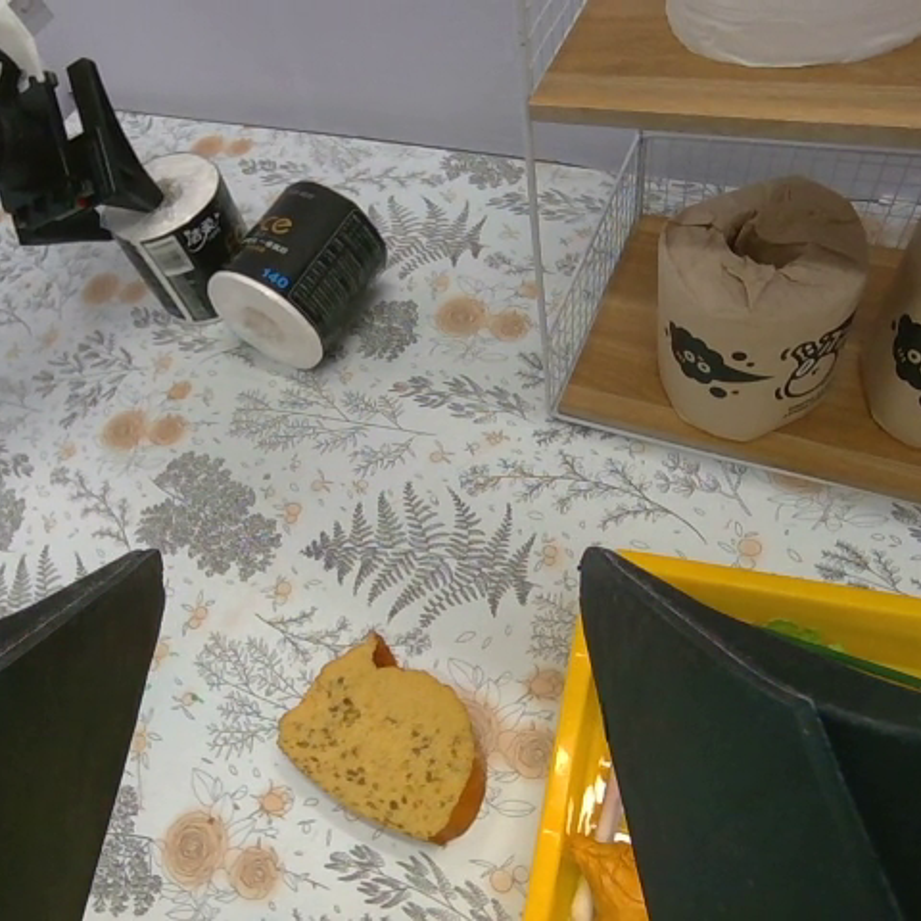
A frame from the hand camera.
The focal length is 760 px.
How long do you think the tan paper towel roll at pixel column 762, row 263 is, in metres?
0.143 m, roughly.
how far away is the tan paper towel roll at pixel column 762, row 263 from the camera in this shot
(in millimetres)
The tan paper towel roll at pixel column 762, row 263 sits about 406 mm away.
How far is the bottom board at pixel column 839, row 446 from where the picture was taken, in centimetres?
About 45.0 cm from the camera.
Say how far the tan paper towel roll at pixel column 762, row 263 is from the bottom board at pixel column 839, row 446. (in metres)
Close to 0.128 m.
